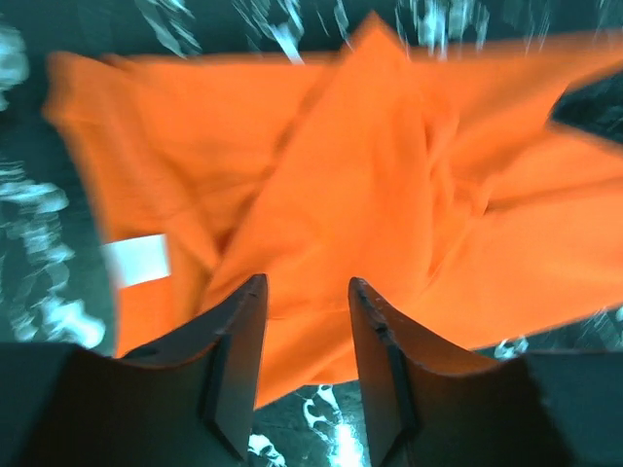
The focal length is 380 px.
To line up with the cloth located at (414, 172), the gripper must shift right.
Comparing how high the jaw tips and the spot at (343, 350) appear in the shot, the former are higher.
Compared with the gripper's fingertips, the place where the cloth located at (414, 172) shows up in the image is higher.
